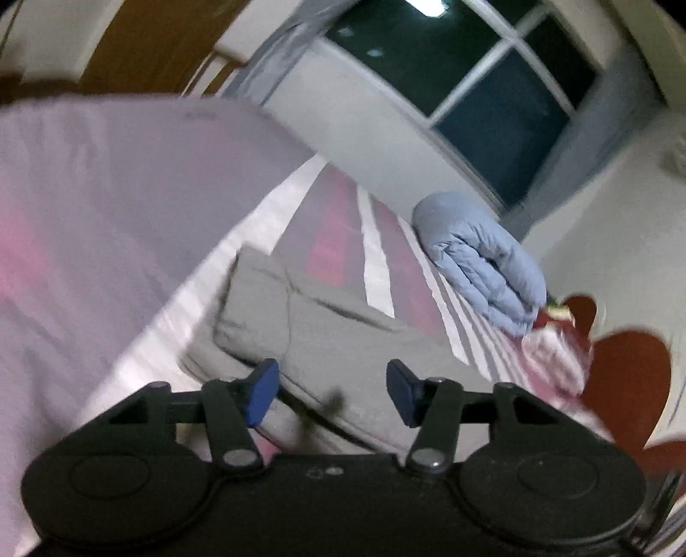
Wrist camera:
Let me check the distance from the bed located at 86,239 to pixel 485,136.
Roughly 200.2 cm.
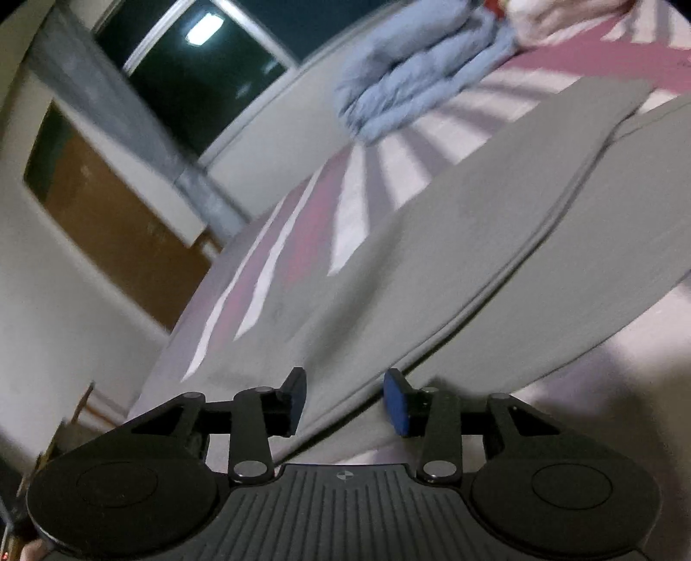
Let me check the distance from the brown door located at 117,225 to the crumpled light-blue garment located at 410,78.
Roughly 211.0 cm.
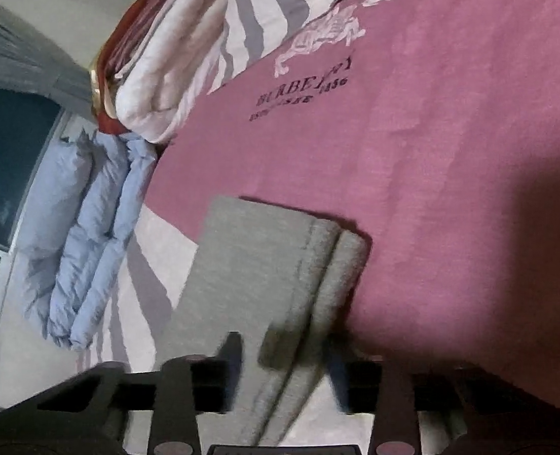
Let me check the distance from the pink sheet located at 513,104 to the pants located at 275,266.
Roughly 13.4 cm.
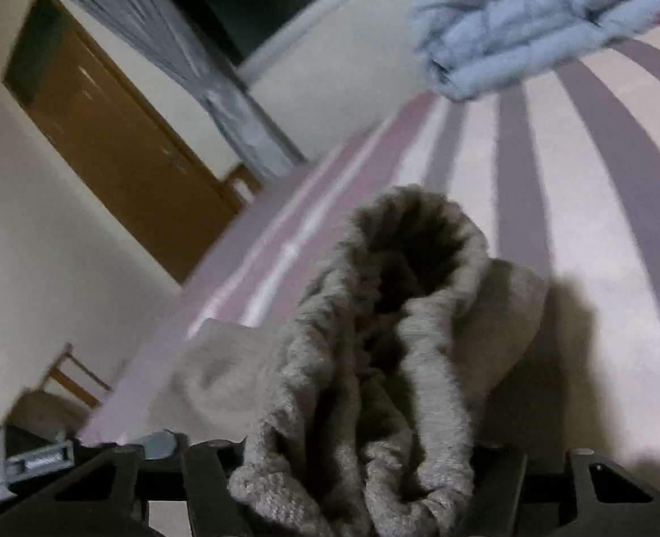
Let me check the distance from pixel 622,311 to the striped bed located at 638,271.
Roughly 2.9 cm.
